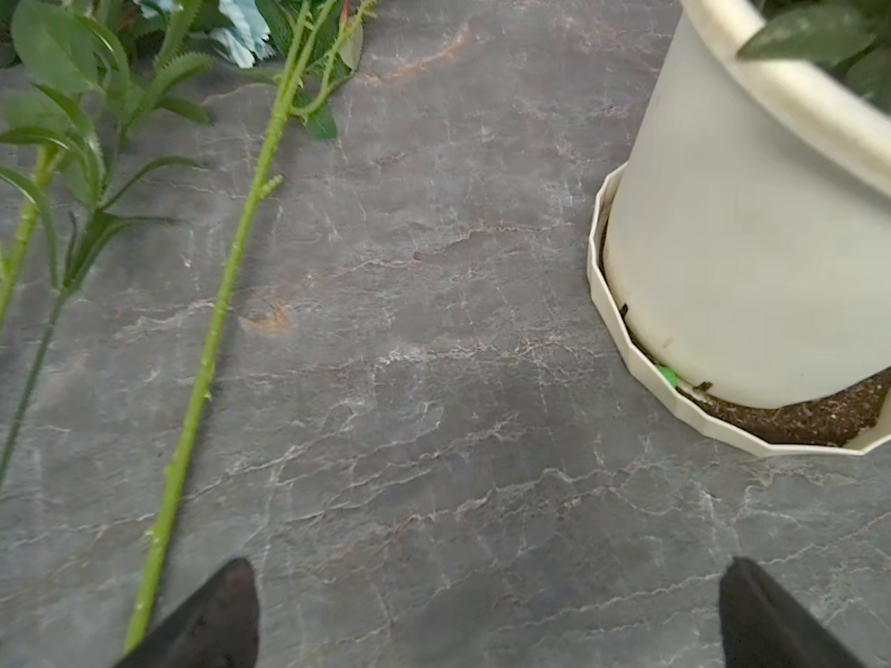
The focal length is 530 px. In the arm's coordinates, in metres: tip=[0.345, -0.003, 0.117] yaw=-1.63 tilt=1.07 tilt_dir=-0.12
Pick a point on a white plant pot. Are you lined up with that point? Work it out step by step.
White plant pot: at (782, 255)
Going straight down, the gripper lands at: (449, 638)
Gap right in the image: about 0.088 m
Gap up in the image: about 0.085 m
Image right, in the arm's axes = (cos(yaw), sin(yaw)) = (cos(-1.63), sin(-1.63)) = (-0.059, -0.998)
Image up, in the arm's axes = (-sin(yaw), cos(yaw)) = (0.998, -0.059)
Move = gap right * image right + gap up * image up = 0.088 * (-0.059, -0.998) + 0.085 * (0.998, -0.059) = (0.080, -0.093) m
Target = tip + move = (0.345, -0.003) + (0.080, -0.093) = (0.425, -0.096) m
Distance to move = sqrt(0.080^2 + (-0.093)^2) = 0.123 m
Lined up (within 0.02 m)? 0.123 >= 0.02, so no
